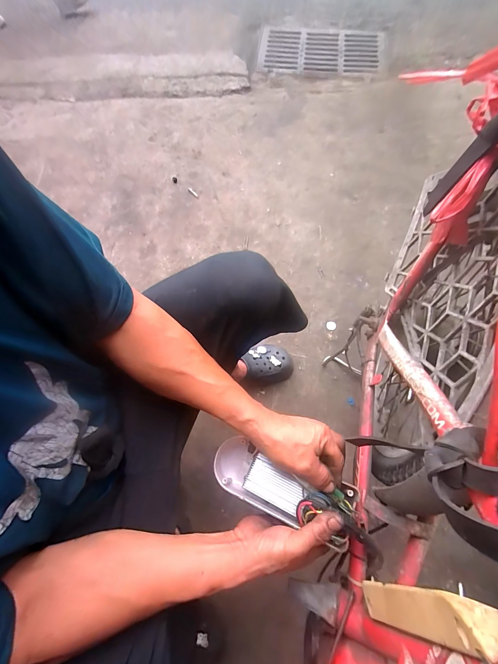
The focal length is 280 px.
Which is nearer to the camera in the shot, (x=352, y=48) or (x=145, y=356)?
(x=145, y=356)

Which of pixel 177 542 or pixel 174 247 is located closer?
pixel 177 542

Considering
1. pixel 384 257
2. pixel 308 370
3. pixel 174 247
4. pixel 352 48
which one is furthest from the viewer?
pixel 352 48

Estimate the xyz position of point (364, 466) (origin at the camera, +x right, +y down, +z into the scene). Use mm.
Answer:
(167, 194, 403)

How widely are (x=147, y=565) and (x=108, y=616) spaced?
44 millimetres

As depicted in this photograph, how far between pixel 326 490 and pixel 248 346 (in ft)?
0.84

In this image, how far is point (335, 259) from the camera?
37.24 inches

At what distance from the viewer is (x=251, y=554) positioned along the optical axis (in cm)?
31.4

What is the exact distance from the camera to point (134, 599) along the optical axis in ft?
0.87

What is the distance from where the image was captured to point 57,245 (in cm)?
21.8

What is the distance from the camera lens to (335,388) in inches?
29.66

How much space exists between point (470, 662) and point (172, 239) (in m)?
1.11

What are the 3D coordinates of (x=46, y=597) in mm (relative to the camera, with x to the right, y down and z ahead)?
(-175, 229, 241)

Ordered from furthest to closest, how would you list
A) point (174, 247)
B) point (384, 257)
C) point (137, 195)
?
point (137, 195) > point (174, 247) > point (384, 257)

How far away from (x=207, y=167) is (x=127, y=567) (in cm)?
138.9

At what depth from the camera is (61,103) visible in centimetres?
166.6

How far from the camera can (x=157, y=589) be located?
0.907 feet

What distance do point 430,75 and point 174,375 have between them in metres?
0.49

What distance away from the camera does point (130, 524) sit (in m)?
0.33

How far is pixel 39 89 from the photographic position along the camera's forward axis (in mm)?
1717

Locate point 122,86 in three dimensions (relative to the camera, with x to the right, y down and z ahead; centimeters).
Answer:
(-75.2, -146.4, 166.3)

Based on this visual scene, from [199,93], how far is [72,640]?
2404 millimetres

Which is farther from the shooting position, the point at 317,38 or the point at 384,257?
the point at 317,38
